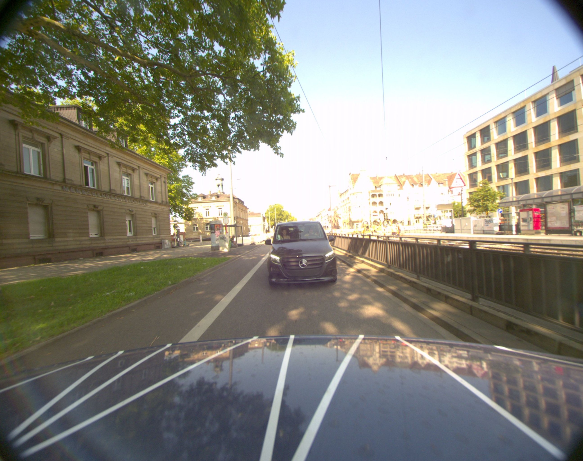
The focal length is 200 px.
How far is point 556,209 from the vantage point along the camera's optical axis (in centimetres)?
1380

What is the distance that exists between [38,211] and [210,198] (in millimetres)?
41532

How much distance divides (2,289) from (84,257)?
973 centimetres

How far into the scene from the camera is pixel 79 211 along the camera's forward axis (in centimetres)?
1480

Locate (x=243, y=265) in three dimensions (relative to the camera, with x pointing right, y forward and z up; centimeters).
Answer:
(-260, 1091, -171)

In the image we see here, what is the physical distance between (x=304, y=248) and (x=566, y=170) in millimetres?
41502

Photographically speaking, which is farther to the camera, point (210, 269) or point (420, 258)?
point (210, 269)

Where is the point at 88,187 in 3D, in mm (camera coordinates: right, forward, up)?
(-17547, 17632, 3873)

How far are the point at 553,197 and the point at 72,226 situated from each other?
31.4 meters

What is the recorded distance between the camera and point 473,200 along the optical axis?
1244 inches

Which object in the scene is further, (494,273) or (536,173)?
(536,173)

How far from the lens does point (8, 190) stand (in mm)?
11160

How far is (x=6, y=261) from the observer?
35.9ft

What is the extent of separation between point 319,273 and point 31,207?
59.1 feet

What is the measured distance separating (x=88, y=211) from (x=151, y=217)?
6666 millimetres

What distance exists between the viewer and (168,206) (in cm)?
2531

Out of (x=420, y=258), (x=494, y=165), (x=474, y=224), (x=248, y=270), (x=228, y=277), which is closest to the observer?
(x=420, y=258)

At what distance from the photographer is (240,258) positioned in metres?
14.1

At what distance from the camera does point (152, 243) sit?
22.1m

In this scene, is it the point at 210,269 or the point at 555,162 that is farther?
the point at 555,162

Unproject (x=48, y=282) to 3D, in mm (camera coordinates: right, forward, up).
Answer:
(-8728, 7316, -1774)

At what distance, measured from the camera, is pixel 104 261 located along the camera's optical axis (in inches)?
549

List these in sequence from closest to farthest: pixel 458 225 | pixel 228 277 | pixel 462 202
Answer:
1. pixel 228 277
2. pixel 458 225
3. pixel 462 202
